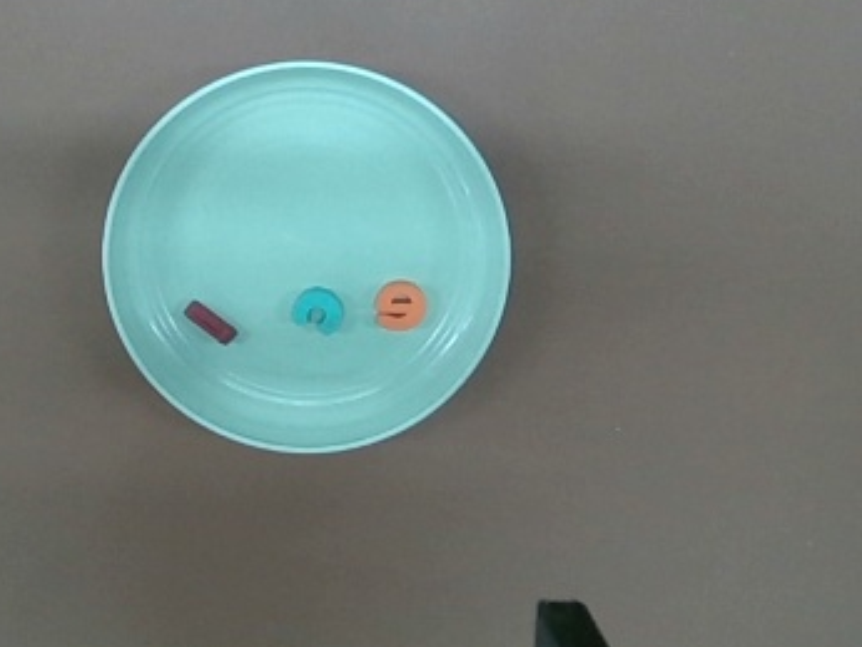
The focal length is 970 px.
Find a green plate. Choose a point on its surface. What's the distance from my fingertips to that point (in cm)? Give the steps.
Where the fingertips would meet: at (253, 621), depth ≈ 16.4 cm
Green plate: at (292, 177), depth ≈ 47.8 cm
Forward = object depth - fingertip depth = 47.8 - 16.4 = 31.4 cm
Right of the fingertips ≈ 0.0 cm
Down from the fingertips ≈ -10.1 cm
Straight-line distance = sqrt(forward^2 + right^2 + down^2) = sqrt(31.4^2 + 0.0^2 + (-10.1)^2) = 33.0 cm
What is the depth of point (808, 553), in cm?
53.8
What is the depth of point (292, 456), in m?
0.523
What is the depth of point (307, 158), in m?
0.474
